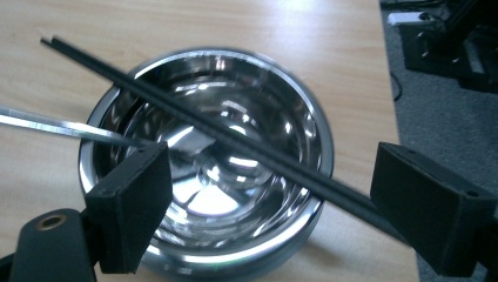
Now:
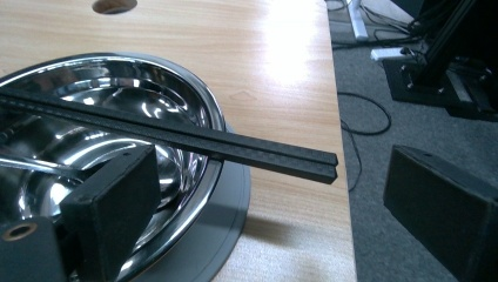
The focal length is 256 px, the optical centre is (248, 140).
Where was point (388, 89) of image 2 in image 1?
[402, 57]
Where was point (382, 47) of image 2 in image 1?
[400, 11]
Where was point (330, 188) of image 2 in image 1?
hidden
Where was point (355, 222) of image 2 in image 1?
hidden
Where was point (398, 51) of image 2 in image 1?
[417, 15]
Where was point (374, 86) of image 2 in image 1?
[388, 53]
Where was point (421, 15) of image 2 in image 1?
out of view
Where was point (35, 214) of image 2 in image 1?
hidden
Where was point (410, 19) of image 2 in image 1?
out of view
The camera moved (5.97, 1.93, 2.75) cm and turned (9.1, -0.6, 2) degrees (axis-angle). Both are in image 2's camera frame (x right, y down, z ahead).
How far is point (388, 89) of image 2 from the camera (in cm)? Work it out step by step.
In image 1: (402, 57)
Lens distortion: small
Corrected for the turn = (402, 57) rotated by (-9.1, 0.6, -2) degrees = (397, 95)
Shift in x = 397 − 388 = 9 px, too small to triangulate
Estimated depth ≈ 120.1 cm
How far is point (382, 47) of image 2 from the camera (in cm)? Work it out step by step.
In image 1: (400, 11)
Lens distortion: small
Corrected for the turn = (400, 11) rotated by (-9.1, 0.6, -2) degrees = (390, 53)
Shift in x = 390 − 382 = 8 px, too small to triangulate
Estimated depth ≈ 140.5 cm
